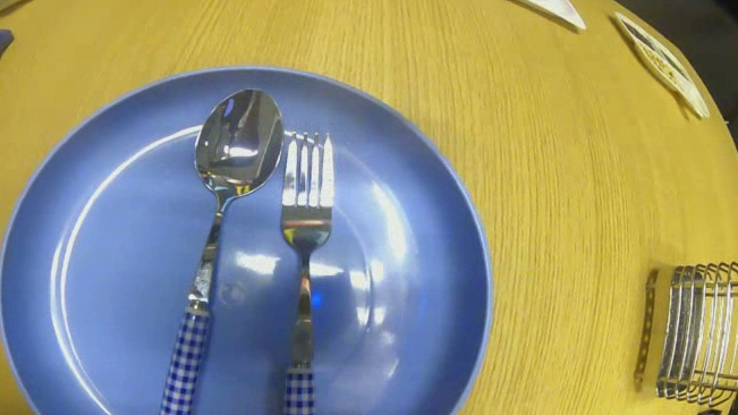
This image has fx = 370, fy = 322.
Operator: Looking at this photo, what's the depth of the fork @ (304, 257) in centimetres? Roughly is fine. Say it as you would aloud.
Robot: sixteen centimetres
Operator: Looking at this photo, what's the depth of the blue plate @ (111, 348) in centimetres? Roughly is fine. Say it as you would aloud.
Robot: thirteen centimetres
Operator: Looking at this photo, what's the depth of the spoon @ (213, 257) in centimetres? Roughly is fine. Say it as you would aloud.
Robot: fifteen centimetres
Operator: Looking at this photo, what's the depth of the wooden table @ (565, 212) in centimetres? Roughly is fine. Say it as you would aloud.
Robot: twenty-one centimetres
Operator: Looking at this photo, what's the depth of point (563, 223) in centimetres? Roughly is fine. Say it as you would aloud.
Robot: twenty-one centimetres
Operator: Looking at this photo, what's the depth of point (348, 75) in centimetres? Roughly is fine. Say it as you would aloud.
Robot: twenty centimetres
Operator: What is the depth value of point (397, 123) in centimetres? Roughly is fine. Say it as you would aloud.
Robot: sixteen centimetres
